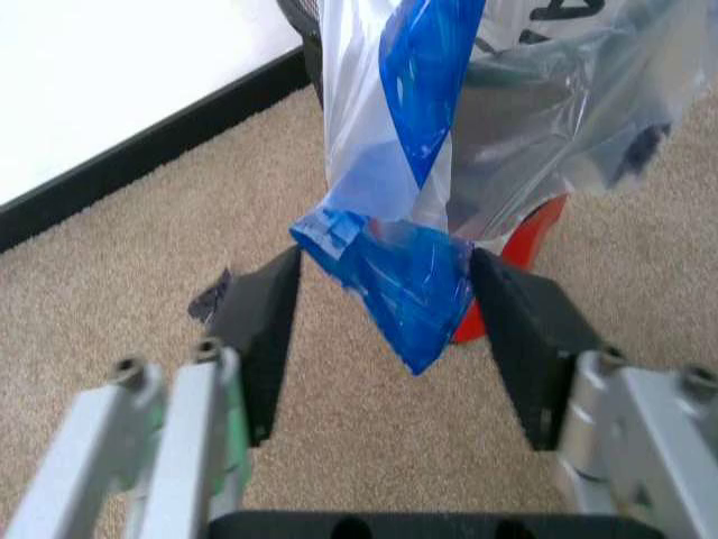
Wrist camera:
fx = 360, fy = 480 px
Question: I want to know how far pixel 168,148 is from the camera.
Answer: 54.5 cm

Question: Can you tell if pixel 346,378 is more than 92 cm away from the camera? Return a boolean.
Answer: False

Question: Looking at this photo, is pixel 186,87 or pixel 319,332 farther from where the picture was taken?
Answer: Pixel 186,87

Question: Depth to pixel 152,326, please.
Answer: 44.1 cm

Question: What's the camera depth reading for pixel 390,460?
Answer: 34.6 cm

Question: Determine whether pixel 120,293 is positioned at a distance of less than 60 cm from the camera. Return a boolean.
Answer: True

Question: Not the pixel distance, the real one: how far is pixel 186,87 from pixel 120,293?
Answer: 23.0 cm

